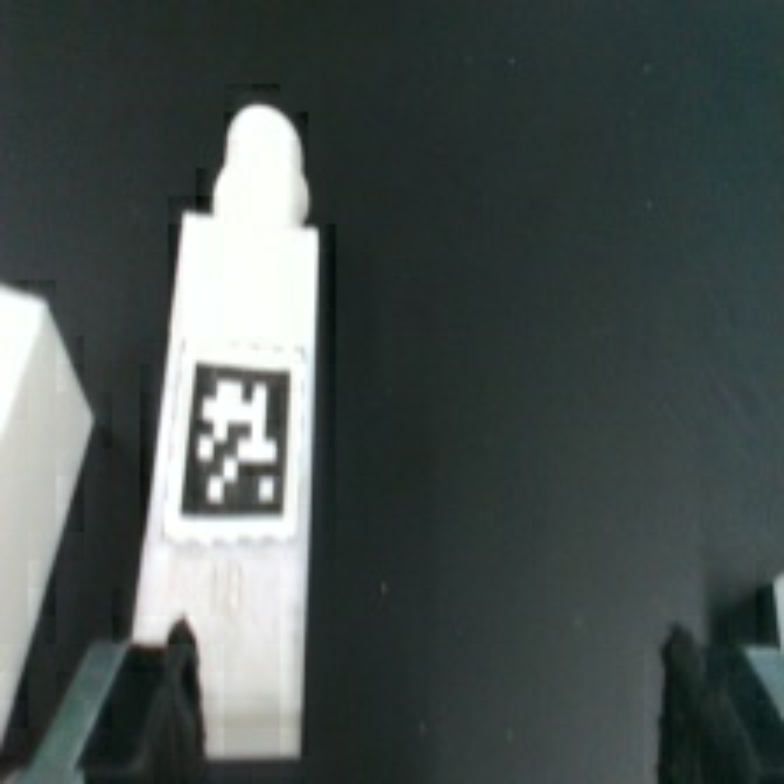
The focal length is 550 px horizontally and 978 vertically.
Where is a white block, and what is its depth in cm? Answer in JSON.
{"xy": [225, 540], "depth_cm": 10.6}
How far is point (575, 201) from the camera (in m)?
0.18
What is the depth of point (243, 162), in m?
0.14
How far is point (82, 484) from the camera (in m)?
0.14
